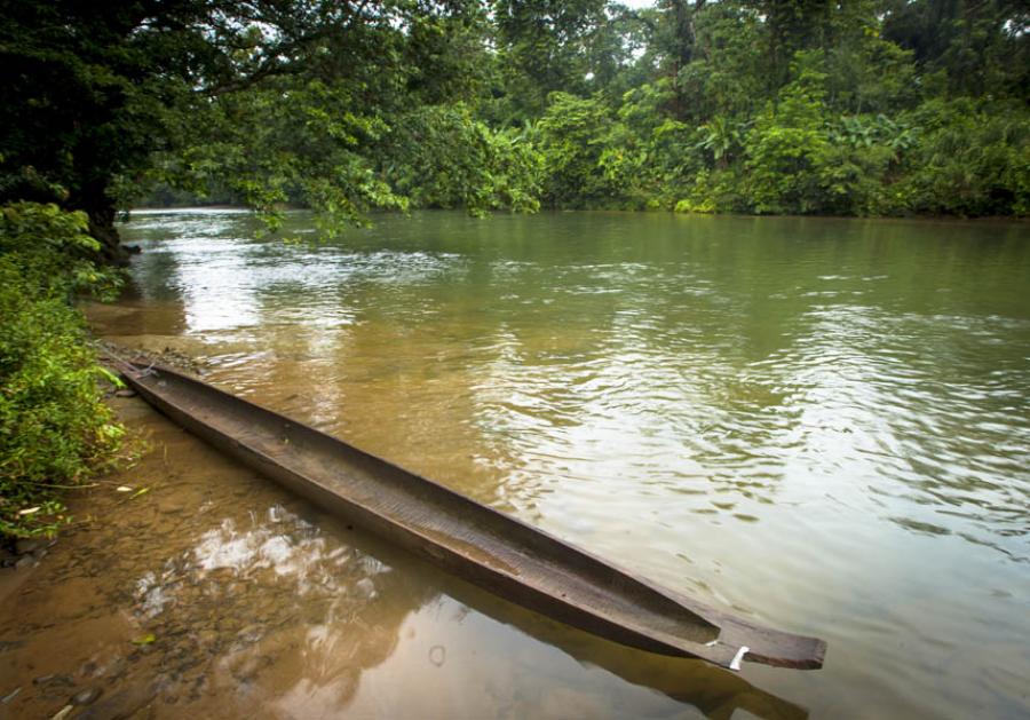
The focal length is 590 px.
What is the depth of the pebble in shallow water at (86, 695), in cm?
249.0
